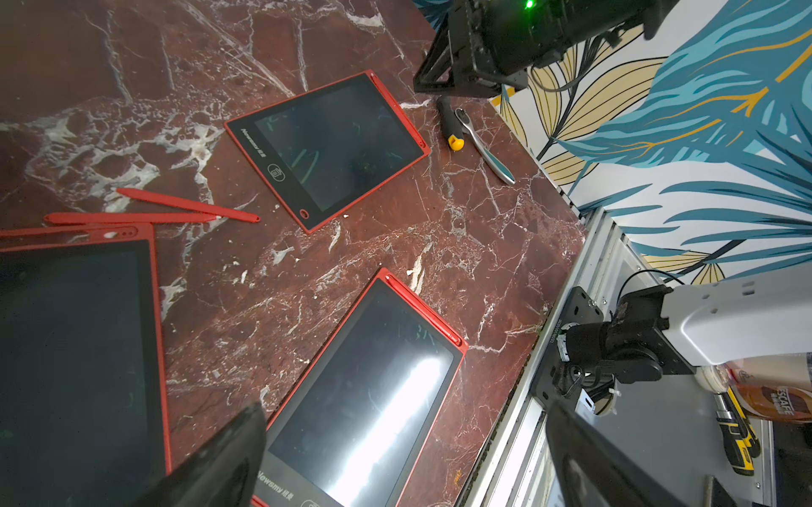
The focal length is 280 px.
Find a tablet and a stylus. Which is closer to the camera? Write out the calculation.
Tablet: pixel (325, 145), depth ≈ 35.1 cm
Stylus: pixel (145, 196), depth ≈ 25.6 cm
Comparison: 25.6 < 35.1
Closer to the camera: stylus
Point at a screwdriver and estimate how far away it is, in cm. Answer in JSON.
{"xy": [740, 460], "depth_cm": 49.7}
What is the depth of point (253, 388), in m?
0.254
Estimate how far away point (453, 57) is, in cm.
24.0
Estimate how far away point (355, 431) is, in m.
0.276
